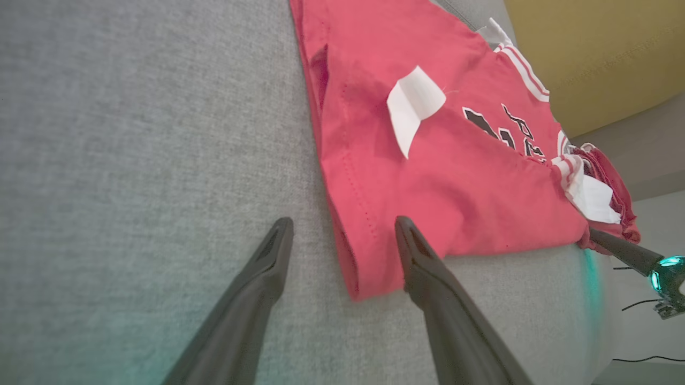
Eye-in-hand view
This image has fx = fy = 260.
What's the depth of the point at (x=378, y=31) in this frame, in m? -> around 0.16m
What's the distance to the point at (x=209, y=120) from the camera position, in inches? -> around 4in
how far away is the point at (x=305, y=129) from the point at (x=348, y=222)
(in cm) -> around 5cm
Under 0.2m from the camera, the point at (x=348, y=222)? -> yes
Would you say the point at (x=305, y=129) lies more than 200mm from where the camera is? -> no
